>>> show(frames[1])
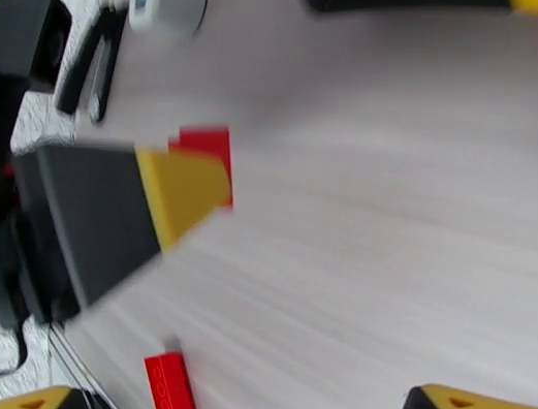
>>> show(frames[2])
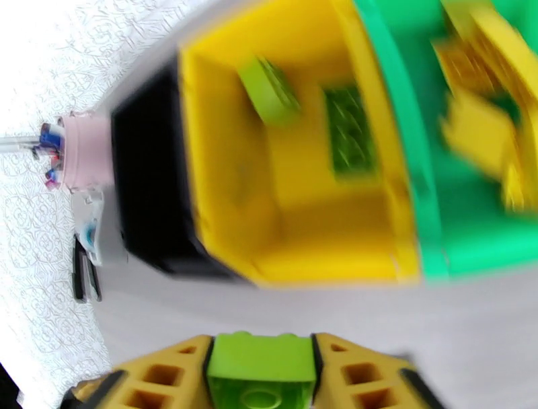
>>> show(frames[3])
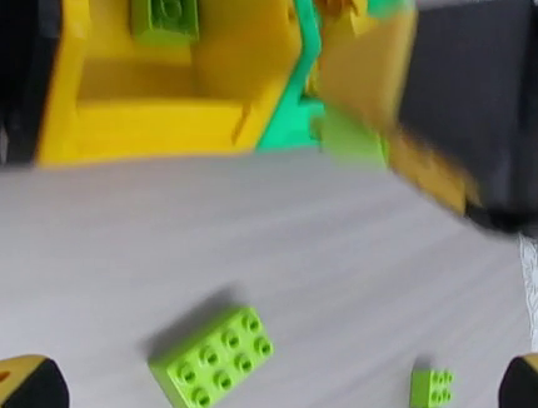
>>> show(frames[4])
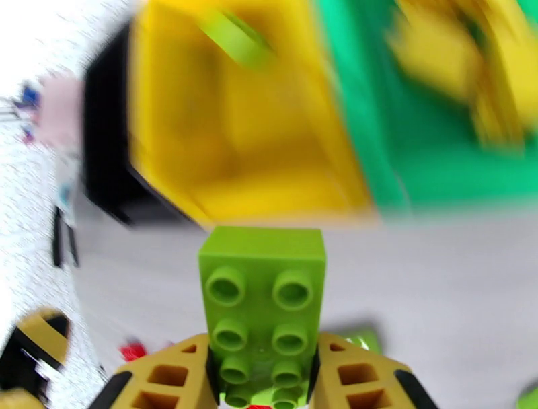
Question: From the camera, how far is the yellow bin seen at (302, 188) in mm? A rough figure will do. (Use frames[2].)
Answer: 212

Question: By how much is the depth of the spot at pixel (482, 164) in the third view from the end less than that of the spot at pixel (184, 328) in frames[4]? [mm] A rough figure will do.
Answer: 173

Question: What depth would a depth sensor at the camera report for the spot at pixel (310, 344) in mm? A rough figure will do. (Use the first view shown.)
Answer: 261

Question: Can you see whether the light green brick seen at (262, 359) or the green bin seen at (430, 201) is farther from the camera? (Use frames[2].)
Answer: green bin

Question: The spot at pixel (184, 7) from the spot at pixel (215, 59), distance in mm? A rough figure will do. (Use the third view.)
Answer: 33

